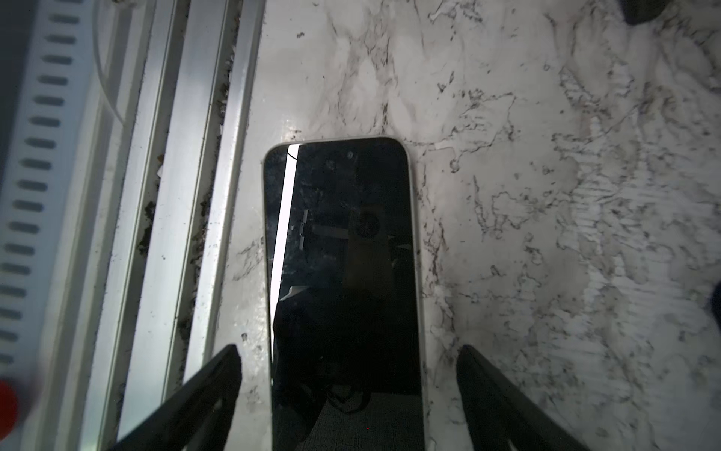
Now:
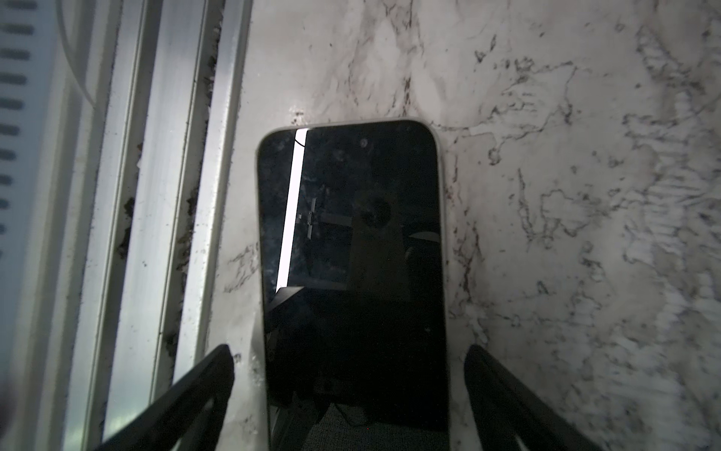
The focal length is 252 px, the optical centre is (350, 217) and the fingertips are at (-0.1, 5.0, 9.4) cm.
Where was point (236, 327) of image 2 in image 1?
[242, 310]
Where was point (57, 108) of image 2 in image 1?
[90, 125]
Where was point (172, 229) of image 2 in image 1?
[189, 227]
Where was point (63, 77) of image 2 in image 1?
[97, 100]
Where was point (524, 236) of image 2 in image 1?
[479, 229]
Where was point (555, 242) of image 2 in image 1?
[504, 234]
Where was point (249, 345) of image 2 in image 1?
[254, 325]
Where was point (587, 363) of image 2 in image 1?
[532, 331]
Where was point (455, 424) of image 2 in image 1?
[428, 387]
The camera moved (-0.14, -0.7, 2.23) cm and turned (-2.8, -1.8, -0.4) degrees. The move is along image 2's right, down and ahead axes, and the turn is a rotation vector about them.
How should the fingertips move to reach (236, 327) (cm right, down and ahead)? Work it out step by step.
Match in image 1: (242, 310)
Lens distortion: small
Corrected for the turn = (242, 310) rotated by (2.8, 1.8, 0.4) degrees = (252, 294)
Parallax in y = 294 - 327 = -33 px
Pixels from centre = 294 - 217 = 77 px
Depth = (focal length × move down - pixels from centre × move ahead) / parallax = (252 × (-0.7) - 77 × 2.23) / (-33) = (-176.4 - 171.71) / (-33) = -348.11 / (-33) = 10.5 cm
Right of the camera ≈ -4.7 cm
Down from the camera ≈ 4.3 cm
From the fingertips = (right, down, depth) - fingertips = (-4.7, 4.3, 10.5) - (-0.1, 5.0, 9.4) = (-4.6, -0.7, 1.1) cm
Between the fingers? maybe
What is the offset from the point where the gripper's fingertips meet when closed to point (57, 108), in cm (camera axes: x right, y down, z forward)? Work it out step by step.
Match in image 1: (90, 125)
Lens distortion: small
Corrected for the turn = (90, 125) rotated by (2.8, 1.8, 0.4) degrees = (102, 112)
Parallax in x = 102 - 57 = 45 px
Pixels from centre = 102 - 350 = -248 px
Depth = (focal length × move right - pixels from centre × move ahead) / parallax = (252 × (-0.14) - (-248) × 2.23) / 45 = (-35.28 - (-553.04)) / 45 = 517.76 / 45 = 11.5 cm
Right of the camera ≈ -13.4 cm
Down from the camera ≈ -4.7 cm
From the fingertips = (right, down, depth) - fingertips = (-13.4, -4.7, 11.5) - (-0.1, 5.0, 9.4) = (-13.3, -9.7, 2.1) cm
Between the fingers? no
